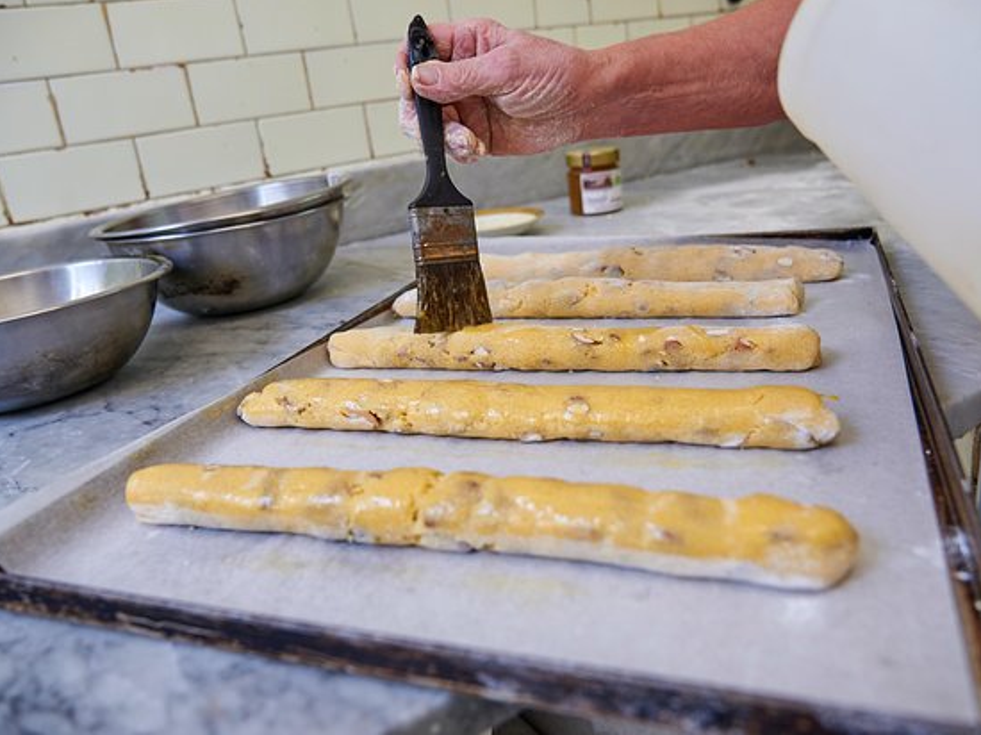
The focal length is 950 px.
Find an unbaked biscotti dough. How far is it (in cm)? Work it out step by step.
Position in the image: (512, 518)
Opposite edges: (127, 486), (855, 550)
Size in pixels = sqrt((855 - 127)^2 + (550 - 486)^2) = 731 px
Real size: about 33.3 cm
Distance = focal length * real size / size in pixels = 950 * 33.3 / 731 = 43.3 cm
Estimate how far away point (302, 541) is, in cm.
46.0
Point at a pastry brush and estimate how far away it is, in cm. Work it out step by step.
Position in the image: (441, 223)
Opposite edges: (416, 16), (455, 330)
Size in pixels = sqrt((455 - 416)^2 + (330 - 16)^2) = 316 px
Real size: about 21.0 cm
Distance = focal length * real size / size in pixels = 950 * 21.0 / 316 = 63.1 cm
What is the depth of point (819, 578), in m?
0.392
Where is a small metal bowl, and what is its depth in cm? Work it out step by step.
Position in the image: (223, 209)
Opposite edges: (90, 234), (341, 188)
Size in pixels = sqrt((341 - 90)^2 + (234 - 188)^2) = 255 px
Real size: about 22.5 cm
Distance = focal length * real size / size in pixels = 950 * 22.5 / 255 = 83.8 cm
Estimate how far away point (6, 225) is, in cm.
82.9
